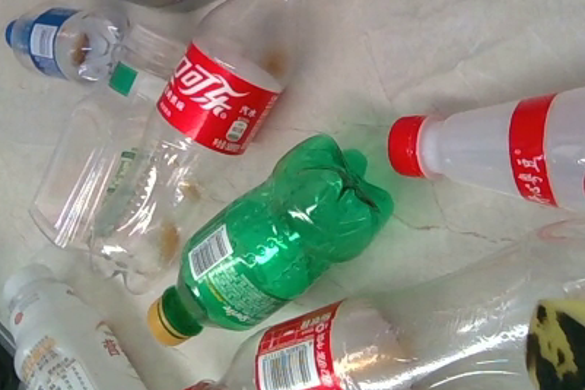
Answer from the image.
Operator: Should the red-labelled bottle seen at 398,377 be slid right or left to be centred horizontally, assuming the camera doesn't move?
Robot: Left
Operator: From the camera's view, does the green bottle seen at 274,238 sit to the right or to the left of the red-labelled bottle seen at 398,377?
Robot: Left
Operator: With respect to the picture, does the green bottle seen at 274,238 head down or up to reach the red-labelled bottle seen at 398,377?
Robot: Down
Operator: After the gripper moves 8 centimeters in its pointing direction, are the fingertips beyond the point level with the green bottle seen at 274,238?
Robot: No
